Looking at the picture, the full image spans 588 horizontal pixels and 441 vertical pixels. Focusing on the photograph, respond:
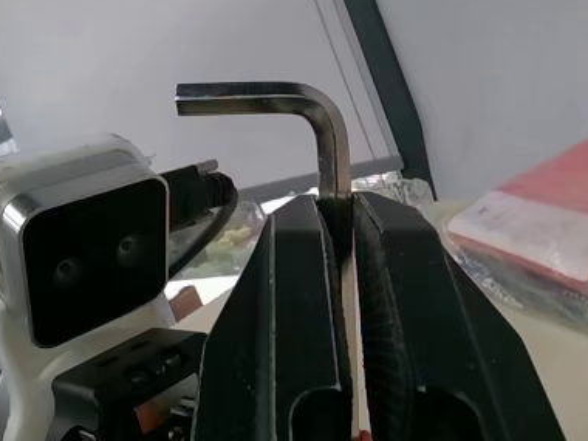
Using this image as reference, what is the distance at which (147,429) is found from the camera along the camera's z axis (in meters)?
0.161

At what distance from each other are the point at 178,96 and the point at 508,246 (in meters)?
0.395

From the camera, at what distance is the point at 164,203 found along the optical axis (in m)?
0.170

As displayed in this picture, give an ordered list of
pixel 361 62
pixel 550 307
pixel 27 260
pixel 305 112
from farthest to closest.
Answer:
pixel 361 62, pixel 550 307, pixel 27 260, pixel 305 112

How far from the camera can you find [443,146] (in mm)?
900

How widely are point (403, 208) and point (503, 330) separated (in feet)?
0.082

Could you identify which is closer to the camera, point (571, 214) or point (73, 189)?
point (73, 189)

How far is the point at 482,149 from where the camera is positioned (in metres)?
0.866

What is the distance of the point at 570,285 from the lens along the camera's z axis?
1.303 ft

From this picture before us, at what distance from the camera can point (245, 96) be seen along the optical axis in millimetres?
95

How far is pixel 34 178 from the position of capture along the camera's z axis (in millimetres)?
151

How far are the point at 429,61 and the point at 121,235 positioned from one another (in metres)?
0.774

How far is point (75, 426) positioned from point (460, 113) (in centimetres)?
79.3

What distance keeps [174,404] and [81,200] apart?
0.061m

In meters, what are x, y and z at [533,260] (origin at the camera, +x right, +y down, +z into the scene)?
(0.164, 0.027, 0.427)

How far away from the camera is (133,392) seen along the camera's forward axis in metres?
0.153

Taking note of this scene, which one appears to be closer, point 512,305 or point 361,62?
point 512,305

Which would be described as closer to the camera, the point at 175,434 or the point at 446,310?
the point at 446,310

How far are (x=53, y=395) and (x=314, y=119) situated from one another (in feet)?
0.373

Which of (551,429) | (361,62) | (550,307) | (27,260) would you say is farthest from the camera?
(361,62)

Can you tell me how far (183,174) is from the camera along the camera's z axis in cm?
19.2

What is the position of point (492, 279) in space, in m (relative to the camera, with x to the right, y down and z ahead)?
(0.152, 0.045, 0.475)

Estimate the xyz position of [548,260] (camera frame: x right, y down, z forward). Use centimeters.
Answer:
(16.9, 2.6, 41.2)
